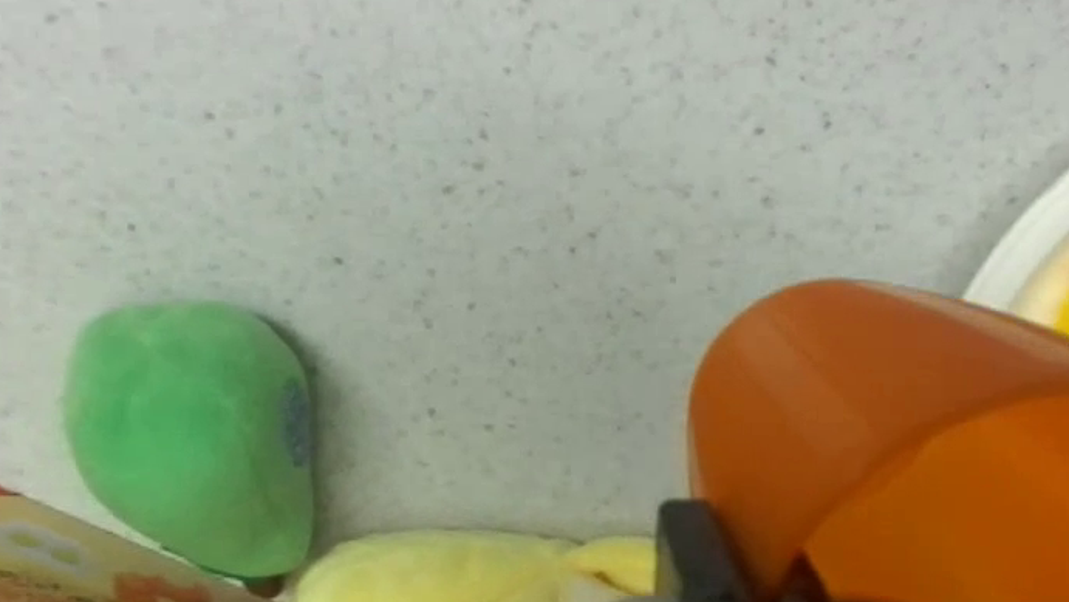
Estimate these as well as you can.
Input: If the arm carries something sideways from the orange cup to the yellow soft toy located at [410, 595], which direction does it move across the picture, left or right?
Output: left
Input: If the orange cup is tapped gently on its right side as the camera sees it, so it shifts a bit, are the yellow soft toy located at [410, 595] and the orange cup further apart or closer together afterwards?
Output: closer together
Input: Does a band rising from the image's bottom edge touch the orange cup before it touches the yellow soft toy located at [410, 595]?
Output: no
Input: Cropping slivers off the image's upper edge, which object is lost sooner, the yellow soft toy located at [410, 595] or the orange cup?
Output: the orange cup
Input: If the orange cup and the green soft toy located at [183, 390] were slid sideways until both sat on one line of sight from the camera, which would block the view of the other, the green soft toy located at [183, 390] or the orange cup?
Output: the orange cup
